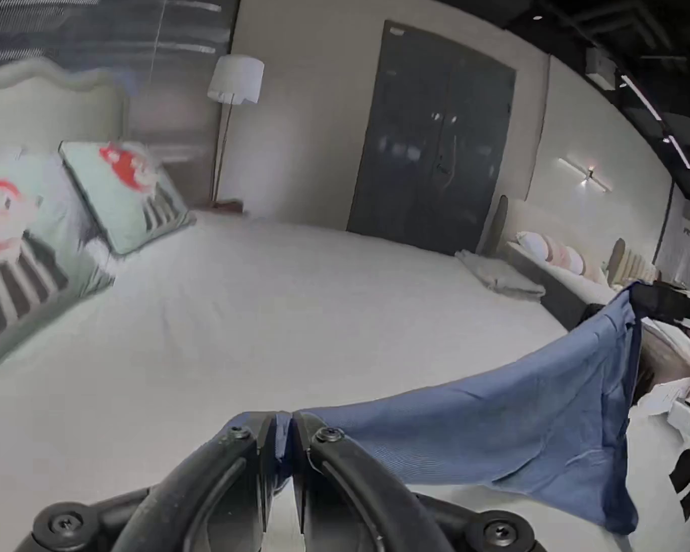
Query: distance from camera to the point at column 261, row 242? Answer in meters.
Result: 0.894 meters.
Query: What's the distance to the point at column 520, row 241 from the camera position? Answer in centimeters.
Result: 259.0 centimeters.
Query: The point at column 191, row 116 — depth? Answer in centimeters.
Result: 175.0 centimeters.
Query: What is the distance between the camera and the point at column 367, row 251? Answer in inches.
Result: 41.1 inches.
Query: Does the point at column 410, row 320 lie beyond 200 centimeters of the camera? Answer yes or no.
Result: No.
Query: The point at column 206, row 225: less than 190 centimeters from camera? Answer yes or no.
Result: Yes.
